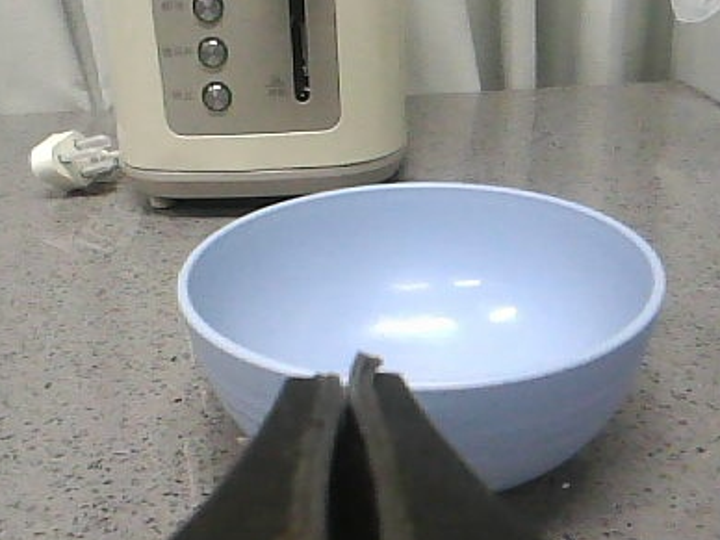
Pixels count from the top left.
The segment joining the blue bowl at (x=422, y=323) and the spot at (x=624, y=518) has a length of 9.8 cm.
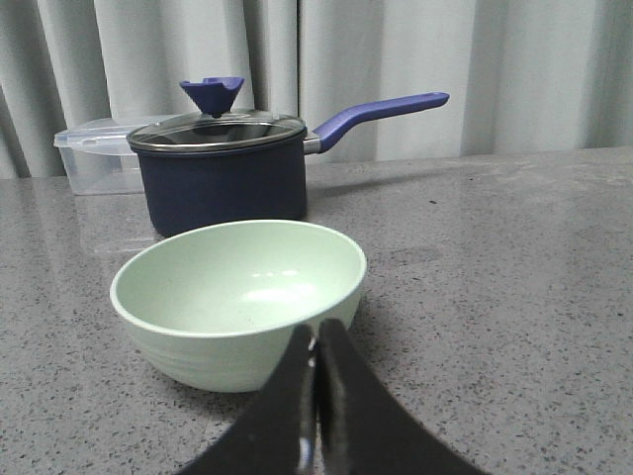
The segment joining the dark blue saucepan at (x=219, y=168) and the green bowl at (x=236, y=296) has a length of 13.6 cm.
